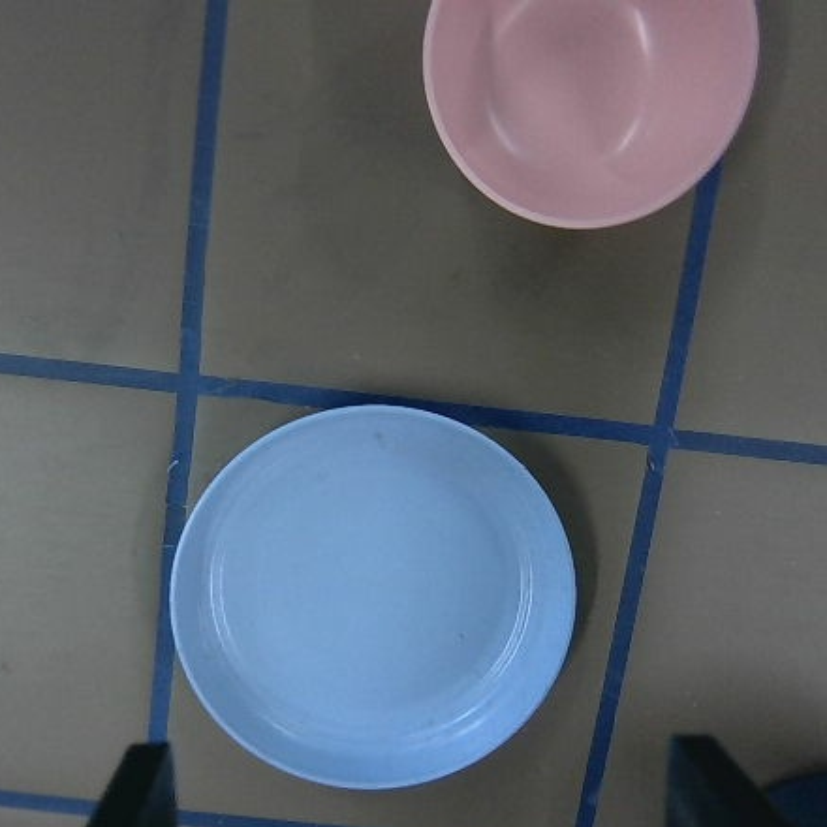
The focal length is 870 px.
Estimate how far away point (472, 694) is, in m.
0.463
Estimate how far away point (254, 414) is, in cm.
44.0
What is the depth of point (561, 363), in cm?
43.3
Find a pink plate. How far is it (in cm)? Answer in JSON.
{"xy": [583, 111], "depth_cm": 40.1}
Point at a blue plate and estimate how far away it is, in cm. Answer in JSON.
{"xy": [374, 591], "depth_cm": 45.5}
